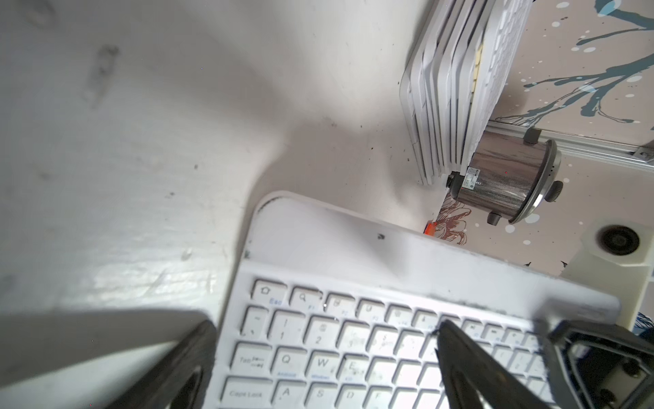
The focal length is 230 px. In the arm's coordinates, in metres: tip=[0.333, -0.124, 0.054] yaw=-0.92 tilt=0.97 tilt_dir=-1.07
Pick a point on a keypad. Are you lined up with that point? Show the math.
Keypad: at (354, 354)
Going straight down, the gripper lands at: (309, 317)
Gap right in the picture: about 0.009 m
Gap up in the picture: about -0.023 m
Picture right, in the arm's axes = (cos(yaw), sin(yaw)) = (cos(-0.92), sin(-0.92)) = (0.606, -0.796)
Picture up, in the arm's axes = (-sin(yaw), cos(yaw)) = (0.796, 0.606)
Move = gap right * picture right + gap up * picture up = 0.009 * (0.606, -0.796) + (-0.023) * (0.796, 0.606) = (-0.013, -0.021) m
New position = tip + move = (0.333, -0.124) + (-0.013, -0.021) = (0.320, -0.145) m
Length of the move = sqrt((-0.013)^2 + (-0.021)^2) = 0.025 m
Lined up (within 0.02 m)? 0.025 >= 0.02, so no
